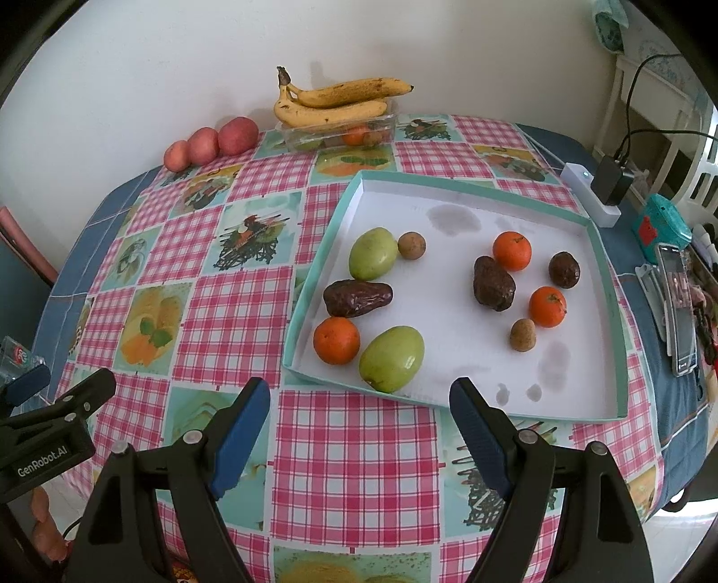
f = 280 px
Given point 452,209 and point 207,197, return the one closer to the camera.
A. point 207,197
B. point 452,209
B. point 452,209
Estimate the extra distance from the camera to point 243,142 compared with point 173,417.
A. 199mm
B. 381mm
A. 199mm
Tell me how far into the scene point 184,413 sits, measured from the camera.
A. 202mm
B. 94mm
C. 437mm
A. 202mm
